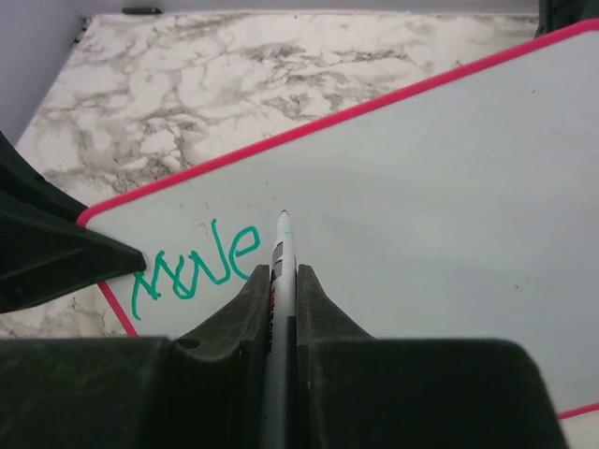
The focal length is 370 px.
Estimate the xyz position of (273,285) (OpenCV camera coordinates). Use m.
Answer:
(-0.009, 0.020, 0.122)

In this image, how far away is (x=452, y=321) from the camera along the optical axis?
256mm

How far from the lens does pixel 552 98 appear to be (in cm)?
21.3

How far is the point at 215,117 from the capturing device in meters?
0.513

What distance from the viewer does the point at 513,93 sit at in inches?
8.34

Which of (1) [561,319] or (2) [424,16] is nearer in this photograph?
(1) [561,319]

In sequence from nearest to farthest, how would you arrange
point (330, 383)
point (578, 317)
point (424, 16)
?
point (330, 383), point (578, 317), point (424, 16)

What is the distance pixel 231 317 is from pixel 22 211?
185 millimetres

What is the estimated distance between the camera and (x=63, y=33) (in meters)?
0.685

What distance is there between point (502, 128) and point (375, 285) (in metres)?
0.124

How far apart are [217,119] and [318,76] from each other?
0.151 meters

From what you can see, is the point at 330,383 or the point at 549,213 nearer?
the point at 330,383

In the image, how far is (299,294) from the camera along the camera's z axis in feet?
0.361

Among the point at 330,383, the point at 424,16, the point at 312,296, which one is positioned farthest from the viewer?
the point at 424,16

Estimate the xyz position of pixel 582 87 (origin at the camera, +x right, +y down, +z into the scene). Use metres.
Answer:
(0.163, -0.081, 0.211)

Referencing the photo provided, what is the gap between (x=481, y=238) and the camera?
240 millimetres

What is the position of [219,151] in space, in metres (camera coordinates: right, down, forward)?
(-0.110, -0.101, 0.489)

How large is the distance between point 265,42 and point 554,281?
488 mm

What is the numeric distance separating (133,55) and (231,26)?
175 mm

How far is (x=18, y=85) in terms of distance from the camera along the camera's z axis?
62.8 centimetres

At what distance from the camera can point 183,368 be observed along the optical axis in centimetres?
3.9

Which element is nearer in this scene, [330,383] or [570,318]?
[330,383]

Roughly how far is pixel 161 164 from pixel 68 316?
225 mm
